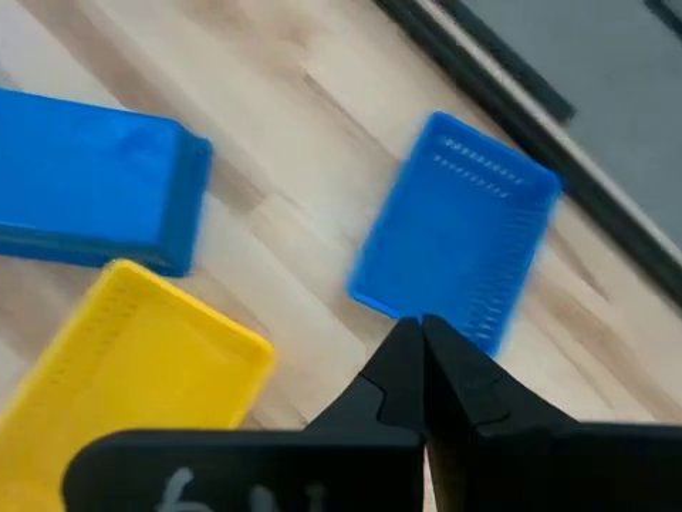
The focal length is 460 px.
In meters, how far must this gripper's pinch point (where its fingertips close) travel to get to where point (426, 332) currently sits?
0.014

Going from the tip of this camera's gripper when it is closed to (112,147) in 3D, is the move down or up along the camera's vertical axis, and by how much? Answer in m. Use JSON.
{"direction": "up", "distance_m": 0.091}

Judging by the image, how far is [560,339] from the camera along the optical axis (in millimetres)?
390

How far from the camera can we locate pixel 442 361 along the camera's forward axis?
7.9 centimetres

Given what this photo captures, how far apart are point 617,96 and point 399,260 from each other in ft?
4.865

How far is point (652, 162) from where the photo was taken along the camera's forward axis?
1.437 metres

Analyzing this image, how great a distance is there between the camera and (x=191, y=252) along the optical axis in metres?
0.362

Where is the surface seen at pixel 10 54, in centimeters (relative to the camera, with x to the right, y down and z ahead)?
(-26.0, -15.9, 37.7)

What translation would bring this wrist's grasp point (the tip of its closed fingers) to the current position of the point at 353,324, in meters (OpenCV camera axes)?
(-0.007, 0.036, 0.262)

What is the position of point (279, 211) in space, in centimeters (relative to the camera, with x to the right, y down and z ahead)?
(-5.0, -3.6, 38.0)

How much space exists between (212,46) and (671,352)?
1.598ft

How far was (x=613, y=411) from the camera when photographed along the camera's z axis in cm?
38.3

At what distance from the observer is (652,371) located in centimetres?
39.4

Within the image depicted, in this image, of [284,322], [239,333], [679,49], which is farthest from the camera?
[679,49]

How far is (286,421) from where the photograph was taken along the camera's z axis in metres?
0.351

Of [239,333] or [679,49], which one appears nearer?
[239,333]

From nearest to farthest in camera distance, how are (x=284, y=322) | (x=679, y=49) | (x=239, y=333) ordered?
(x=239, y=333), (x=284, y=322), (x=679, y=49)

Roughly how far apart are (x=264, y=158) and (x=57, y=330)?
0.201 m

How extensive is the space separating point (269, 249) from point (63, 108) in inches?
6.58

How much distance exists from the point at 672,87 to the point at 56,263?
1.856 metres

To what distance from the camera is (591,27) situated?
4.938ft

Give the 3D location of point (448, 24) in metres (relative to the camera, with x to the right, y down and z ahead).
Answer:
(0.100, -0.214, 0.424)

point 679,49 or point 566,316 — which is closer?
point 566,316

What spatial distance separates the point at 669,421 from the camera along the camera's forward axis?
388 mm

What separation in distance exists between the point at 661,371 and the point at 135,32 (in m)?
0.542

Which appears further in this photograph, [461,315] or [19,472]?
[461,315]

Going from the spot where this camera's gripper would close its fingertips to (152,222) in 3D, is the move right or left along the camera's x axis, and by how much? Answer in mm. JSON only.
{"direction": "left", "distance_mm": 139}
